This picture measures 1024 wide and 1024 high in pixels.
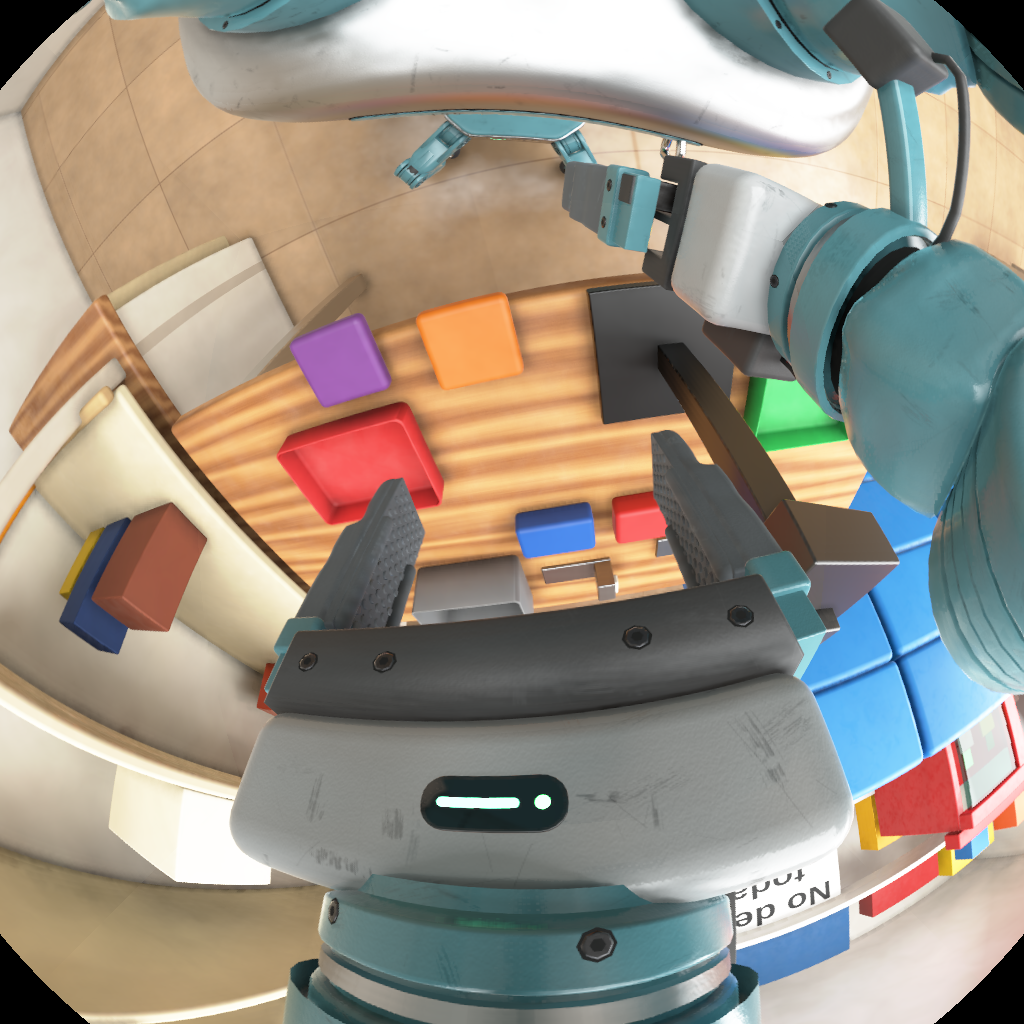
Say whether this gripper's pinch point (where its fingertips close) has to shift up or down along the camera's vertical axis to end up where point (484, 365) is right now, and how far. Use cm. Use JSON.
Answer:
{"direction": "up", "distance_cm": 13.5}

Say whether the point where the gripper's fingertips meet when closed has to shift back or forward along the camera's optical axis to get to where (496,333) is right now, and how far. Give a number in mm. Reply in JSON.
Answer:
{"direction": "forward", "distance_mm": 200}

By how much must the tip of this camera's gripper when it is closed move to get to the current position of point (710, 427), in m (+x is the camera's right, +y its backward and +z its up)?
(0.145, -0.123, 0.054)

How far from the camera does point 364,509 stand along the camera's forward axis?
53.0 centimetres

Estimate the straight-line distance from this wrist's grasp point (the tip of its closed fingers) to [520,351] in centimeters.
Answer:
28.4

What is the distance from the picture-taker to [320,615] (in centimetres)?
9.3

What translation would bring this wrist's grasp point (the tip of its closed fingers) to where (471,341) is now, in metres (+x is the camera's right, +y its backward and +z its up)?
(-0.046, -0.205, 0.153)

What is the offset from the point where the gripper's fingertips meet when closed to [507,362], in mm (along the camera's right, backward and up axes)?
(-11, -224, 137)

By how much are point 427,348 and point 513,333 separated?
85 millimetres

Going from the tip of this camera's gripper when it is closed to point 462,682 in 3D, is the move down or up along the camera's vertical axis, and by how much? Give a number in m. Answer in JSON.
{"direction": "down", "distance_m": 0.037}

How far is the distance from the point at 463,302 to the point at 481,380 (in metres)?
0.085

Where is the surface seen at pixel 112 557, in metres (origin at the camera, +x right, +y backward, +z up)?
(-0.811, -0.518, -0.092)

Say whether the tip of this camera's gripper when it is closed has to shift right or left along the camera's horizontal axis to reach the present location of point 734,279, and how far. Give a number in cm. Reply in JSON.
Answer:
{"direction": "right", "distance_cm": 5.4}

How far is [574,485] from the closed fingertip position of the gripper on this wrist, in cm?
39.3

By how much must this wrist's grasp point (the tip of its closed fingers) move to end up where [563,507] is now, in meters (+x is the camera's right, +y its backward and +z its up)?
(0.065, -0.404, -0.004)

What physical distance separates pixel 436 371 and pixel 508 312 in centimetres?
9.5

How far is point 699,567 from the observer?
0.331 ft

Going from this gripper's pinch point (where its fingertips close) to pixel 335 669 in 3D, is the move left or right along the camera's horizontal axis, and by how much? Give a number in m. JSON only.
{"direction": "left", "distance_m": 0.040}

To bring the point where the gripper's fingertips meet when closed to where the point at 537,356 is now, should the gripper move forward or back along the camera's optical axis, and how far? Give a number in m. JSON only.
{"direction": "forward", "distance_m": 0.242}

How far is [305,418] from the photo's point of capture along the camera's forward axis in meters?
0.438
